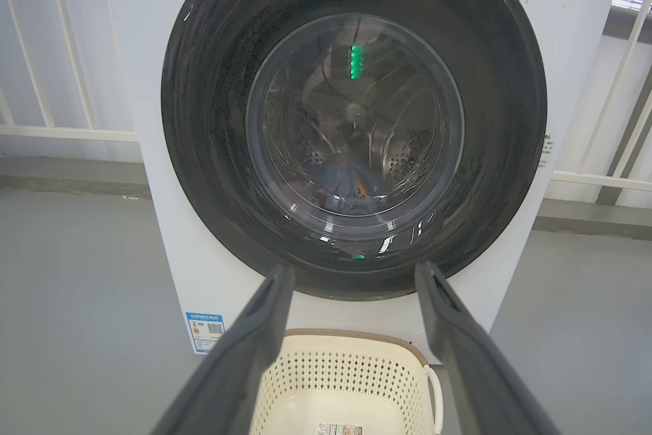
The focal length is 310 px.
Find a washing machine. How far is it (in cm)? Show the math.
Location: (351, 124)
Endpoints: (148, 180), (548, 180)
Apparent size = 548 - 148 = 400 px
Physical size ≈ 56.7 cm
Distance from the camera = focal length * physical size / apparent size = 310 * 56.7 / 400 = 43.9 cm
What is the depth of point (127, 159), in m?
1.244
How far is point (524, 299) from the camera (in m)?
0.858
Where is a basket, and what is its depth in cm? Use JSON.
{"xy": [348, 380], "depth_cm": 56.8}
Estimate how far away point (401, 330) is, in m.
0.574
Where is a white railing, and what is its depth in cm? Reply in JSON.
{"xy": [98, 135], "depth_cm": 111.9}
